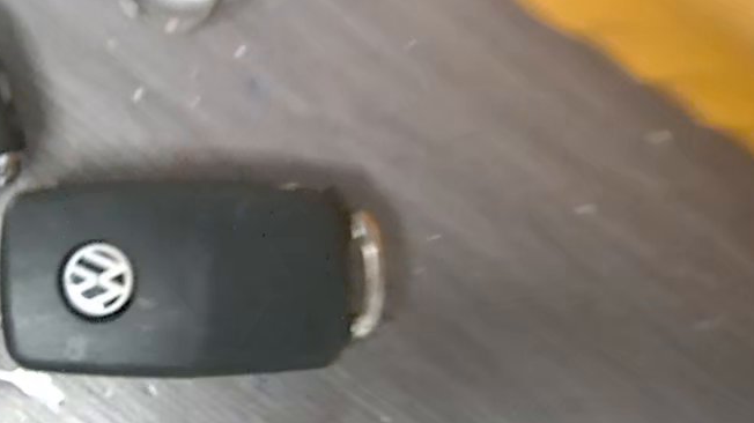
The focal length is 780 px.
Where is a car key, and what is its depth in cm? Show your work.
Pixel: (148, 275)
Edge pixels: (1, 277), (382, 277)
Size in the image = 382 - 1 = 381 px
Physical size: about 7.0 cm
Depth = focal length * physical size / size in the image = 780 * 7.0 / 381 = 14.3 cm
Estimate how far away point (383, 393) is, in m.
0.155
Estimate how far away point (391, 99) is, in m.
0.152
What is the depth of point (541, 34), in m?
0.151
